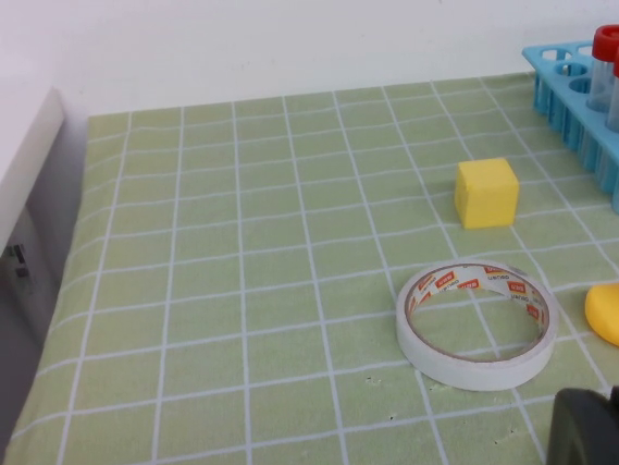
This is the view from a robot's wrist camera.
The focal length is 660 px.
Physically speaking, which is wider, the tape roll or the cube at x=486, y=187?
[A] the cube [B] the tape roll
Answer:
B
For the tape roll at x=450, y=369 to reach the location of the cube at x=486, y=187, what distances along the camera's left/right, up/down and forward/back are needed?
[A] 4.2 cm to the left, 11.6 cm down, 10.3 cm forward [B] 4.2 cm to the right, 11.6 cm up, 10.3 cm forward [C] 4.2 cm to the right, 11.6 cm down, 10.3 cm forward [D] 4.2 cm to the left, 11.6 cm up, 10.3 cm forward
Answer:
B
